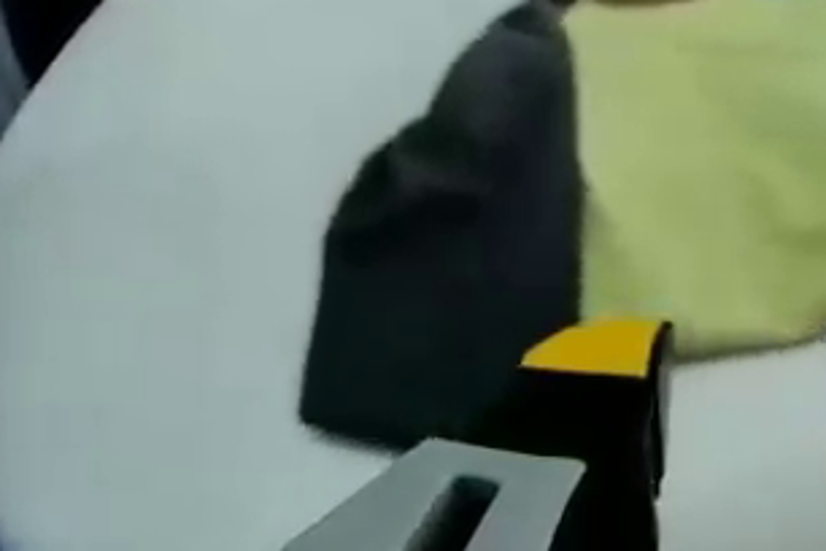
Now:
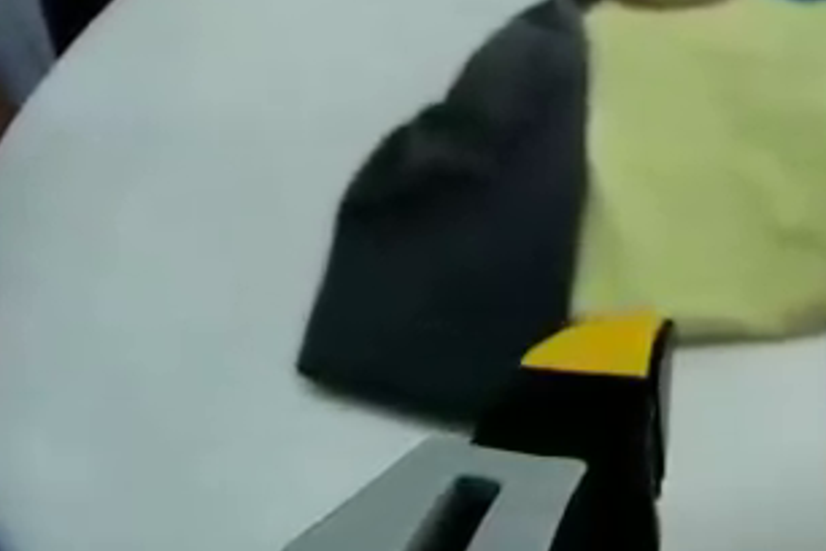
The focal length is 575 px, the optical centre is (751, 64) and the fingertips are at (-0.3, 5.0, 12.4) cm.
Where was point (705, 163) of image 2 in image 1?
[704, 165]
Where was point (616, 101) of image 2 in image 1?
[605, 104]
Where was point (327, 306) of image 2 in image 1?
[323, 346]
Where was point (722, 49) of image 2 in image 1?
[708, 45]
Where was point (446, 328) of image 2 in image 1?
[449, 360]
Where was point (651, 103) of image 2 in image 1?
[641, 105]
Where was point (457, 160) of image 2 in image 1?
[447, 180]
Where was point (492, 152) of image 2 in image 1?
[482, 168]
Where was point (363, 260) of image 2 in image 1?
[356, 293]
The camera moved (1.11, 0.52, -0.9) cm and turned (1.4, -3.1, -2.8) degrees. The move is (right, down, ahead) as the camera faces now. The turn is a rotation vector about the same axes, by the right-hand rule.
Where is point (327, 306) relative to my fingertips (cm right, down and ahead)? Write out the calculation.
Match in image 1: (323, 346)
Lens distortion: too large to triangulate
Estimated depth ≈ 16.8 cm
Right of the camera ≈ -16.9 cm
Down from the camera ≈ 9.7 cm
Offset = (right, down, depth) - fingertips = (-16.9, 9.7, 16.8) - (-0.3, 5.0, 12.4) = (-16.6, 4.7, 4.4) cm
Between the fingers? no
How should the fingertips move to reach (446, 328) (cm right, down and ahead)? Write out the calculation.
Match in image 1: (449, 360)
Lens distortion: too large to triangulate
Estimated depth ≈ 17.2 cm
Right of the camera ≈ -11.1 cm
Down from the camera ≈ 9.6 cm
Offset = (right, down, depth) - fingertips = (-11.1, 9.6, 17.2) - (-0.3, 5.0, 12.4) = (-10.8, 4.6, 4.8) cm
Between the fingers? no
